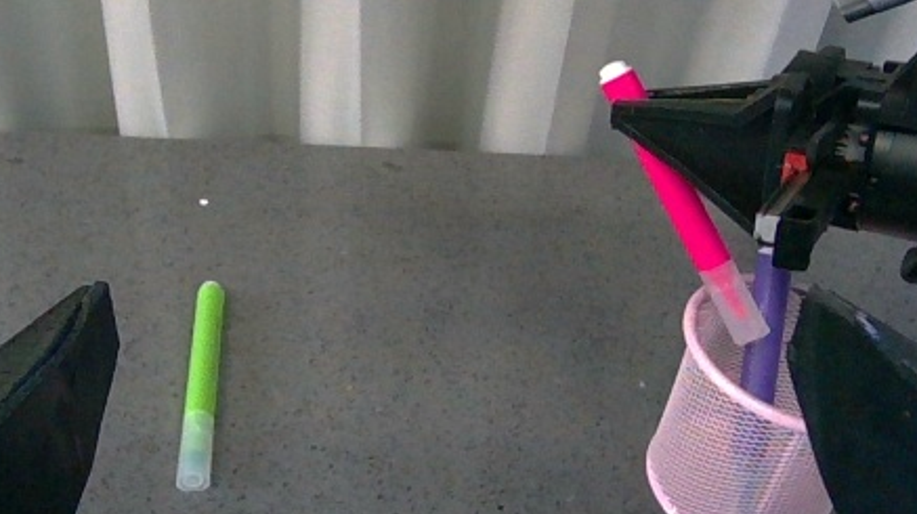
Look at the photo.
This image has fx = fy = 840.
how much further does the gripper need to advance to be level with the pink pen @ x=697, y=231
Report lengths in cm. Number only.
18.3

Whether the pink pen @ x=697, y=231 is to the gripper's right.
yep

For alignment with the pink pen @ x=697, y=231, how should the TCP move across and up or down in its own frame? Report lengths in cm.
right: 11.7; down: 12.0

